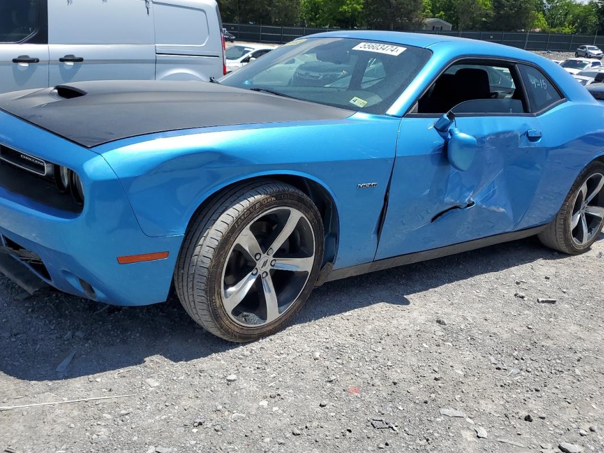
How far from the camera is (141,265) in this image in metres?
2.42

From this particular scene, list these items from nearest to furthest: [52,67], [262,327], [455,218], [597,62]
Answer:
[262,327] < [455,218] < [52,67] < [597,62]

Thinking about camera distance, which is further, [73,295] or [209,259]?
[73,295]

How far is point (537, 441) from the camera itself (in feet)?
8.10

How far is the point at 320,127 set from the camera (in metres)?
2.87

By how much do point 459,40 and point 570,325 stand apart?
1.90 metres

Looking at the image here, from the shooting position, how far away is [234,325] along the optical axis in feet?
9.02

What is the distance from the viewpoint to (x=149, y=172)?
2305 mm

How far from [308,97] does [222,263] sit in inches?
49.6

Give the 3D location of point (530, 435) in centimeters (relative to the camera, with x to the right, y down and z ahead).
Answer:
(96, 88, 250)

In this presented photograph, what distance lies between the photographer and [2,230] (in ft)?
8.72

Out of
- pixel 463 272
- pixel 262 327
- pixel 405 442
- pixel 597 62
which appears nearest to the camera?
pixel 405 442

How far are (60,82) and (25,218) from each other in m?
4.56

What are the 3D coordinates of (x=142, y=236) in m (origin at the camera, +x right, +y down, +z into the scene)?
(-0.65, 0.04, 2.37)

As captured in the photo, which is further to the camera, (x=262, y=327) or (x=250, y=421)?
(x=262, y=327)

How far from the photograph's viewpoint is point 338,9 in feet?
250

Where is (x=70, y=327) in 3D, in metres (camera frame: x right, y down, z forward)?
(-1.12, 0.49, 2.82)

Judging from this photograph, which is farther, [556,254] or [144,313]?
[556,254]

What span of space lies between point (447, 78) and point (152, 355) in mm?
2366

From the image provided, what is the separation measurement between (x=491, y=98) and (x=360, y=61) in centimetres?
92

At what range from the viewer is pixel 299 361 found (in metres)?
2.80

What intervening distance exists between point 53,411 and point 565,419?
2.17 metres

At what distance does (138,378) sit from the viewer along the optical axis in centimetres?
252
